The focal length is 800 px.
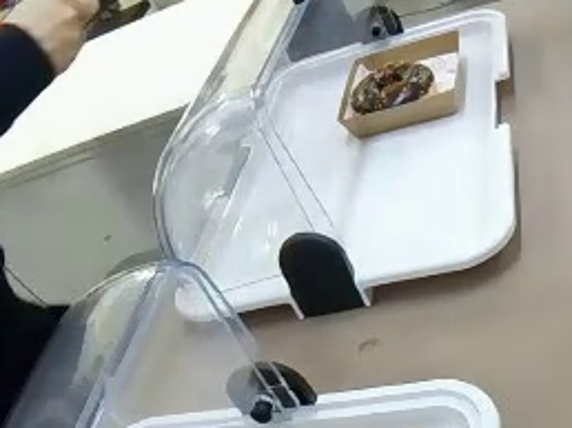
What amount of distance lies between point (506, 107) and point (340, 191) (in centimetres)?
18.9

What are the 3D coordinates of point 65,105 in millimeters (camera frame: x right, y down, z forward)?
(-419, -212, 1487)

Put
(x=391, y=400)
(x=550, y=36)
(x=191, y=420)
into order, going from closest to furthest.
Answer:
(x=391, y=400) → (x=191, y=420) → (x=550, y=36)

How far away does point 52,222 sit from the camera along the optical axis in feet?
4.824

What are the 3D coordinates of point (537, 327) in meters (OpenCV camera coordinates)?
(0.174, 0.076, 0.533)

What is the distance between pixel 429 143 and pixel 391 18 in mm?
262

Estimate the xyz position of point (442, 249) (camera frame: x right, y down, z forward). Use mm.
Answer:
(121, 26, 612)

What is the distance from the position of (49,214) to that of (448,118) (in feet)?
2.943

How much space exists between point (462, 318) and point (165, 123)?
30.63 inches

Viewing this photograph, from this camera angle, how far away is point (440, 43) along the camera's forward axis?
90.4 cm

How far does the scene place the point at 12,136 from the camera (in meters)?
1.500

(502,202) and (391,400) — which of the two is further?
(502,202)

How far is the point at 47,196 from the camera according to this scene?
1.425m

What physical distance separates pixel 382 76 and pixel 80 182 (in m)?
0.714

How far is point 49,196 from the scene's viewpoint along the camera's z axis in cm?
142.5

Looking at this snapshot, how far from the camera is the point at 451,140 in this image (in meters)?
0.758

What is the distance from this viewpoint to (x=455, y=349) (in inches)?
21.69

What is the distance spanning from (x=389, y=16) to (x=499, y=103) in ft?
0.783

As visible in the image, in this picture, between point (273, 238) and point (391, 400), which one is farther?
point (273, 238)

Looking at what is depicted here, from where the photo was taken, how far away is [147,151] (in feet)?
4.328

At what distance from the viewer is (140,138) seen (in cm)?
128.2

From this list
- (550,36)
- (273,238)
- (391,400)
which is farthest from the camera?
(550,36)
